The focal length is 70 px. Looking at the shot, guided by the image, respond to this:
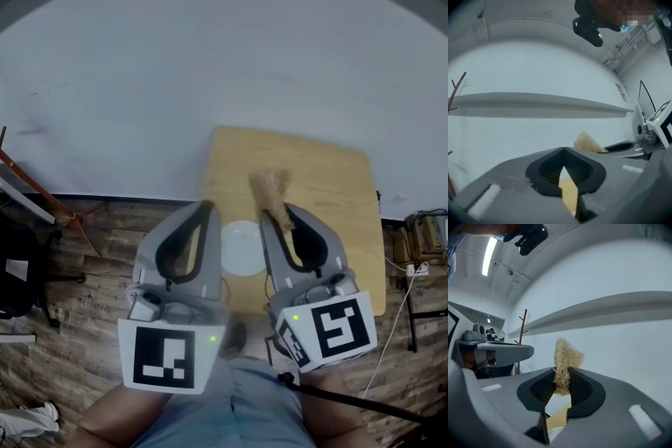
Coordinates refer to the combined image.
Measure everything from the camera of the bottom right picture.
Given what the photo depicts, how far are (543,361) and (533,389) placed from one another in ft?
2.73

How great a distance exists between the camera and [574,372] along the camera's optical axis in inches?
3.40

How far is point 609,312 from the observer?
422mm

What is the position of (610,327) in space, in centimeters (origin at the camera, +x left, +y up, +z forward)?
(-37.2, 6.6, 41.2)

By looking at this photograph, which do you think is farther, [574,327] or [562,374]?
[574,327]

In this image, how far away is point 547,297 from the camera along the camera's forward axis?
74.0 cm

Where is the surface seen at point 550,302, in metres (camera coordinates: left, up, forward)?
(0.111, 0.364, 0.682)

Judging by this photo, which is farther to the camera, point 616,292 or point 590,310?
point 590,310

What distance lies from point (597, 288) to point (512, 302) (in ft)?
10.72

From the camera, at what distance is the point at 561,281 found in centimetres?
63.2

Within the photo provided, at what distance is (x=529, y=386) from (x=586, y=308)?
566mm

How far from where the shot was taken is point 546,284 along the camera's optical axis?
2.831ft

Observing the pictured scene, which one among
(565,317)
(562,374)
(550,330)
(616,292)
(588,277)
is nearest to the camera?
(562,374)

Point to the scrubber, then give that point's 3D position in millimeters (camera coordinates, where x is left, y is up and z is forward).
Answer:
(564, 360), at (-7, -39, 103)

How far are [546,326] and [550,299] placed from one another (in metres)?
0.35

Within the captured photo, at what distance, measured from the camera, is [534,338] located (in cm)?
102.6

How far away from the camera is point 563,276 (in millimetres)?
639

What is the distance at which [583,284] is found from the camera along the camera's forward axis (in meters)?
0.45
